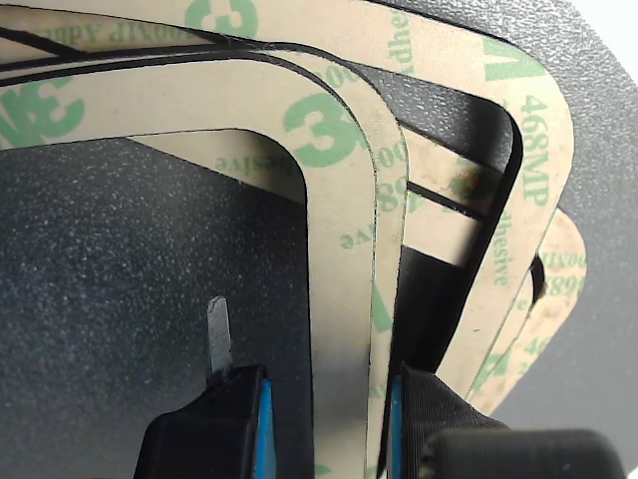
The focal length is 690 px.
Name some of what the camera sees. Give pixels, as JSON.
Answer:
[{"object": "thin metal blade", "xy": [216, 339]}]

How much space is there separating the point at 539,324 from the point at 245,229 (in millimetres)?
72

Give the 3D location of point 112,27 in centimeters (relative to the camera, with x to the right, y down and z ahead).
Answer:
(-3.9, -4.1, 11.2)

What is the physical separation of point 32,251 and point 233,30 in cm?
7.5

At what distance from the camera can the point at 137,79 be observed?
9.4 centimetres

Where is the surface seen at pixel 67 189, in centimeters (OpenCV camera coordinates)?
(-5.6, -1.4, 13.6)

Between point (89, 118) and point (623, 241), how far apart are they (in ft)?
0.412

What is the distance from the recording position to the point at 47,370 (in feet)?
0.529

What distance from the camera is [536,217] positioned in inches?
4.98

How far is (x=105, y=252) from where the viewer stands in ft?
0.478

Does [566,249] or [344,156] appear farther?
[566,249]

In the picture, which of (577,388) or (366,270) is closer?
(366,270)

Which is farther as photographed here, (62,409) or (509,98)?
(62,409)

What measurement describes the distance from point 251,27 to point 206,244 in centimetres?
5.7

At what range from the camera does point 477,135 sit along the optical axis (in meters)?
0.137

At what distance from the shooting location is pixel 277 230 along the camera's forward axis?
0.481 ft

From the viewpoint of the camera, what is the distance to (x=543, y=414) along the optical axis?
184mm

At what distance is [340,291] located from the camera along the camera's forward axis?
0.117m
